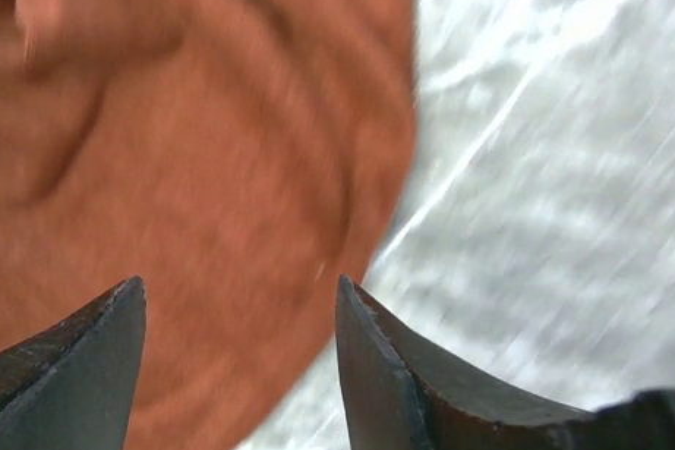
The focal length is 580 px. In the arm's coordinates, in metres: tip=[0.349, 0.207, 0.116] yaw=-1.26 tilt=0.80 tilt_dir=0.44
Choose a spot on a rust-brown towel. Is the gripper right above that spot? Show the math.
Rust-brown towel: at (176, 107)
Where the gripper would land: (279, 247)
Offset right in the image ~ -0.046 m
Offset up in the image ~ 0.061 m
Image right, in the arm's axes = (cos(yaw), sin(yaw)) = (cos(-1.26), sin(-1.26)) = (0.306, -0.952)
Image up, in the arm's axes = (-sin(yaw), cos(yaw)) = (0.952, 0.306)
Move = offset right * image right + offset up * image up = -0.046 * (0.306, -0.952) + 0.061 * (0.952, 0.306) = (0.044, 0.062) m
Goal = tip + move = (0.349, 0.207) + (0.044, 0.062) = (0.393, 0.269) m
Length of the move = sqrt(0.044**2 + 0.062**2) = 0.076 m
Lined up (within 0.02 m)? 0.076 >= 0.02, so no
